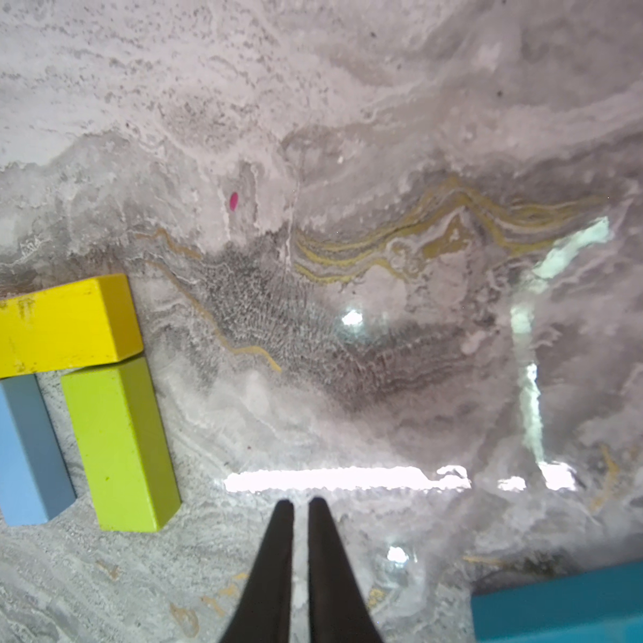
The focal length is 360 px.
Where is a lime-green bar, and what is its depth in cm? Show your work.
Pixel: (109, 394)
Endpoints: (102, 366), (143, 531)
Size in the image = √((143 − 102)² + (531 − 366)²) = 170 px
Physical size ≈ 6.1 cm
Distance = focal length × physical size / size in the image = 360 × 6.1 / 170 = 12.9 cm
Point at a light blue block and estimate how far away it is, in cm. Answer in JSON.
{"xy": [5, 407], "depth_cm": 14.9}
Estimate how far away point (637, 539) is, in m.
0.099
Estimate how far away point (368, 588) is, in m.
0.128
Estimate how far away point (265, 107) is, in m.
0.110
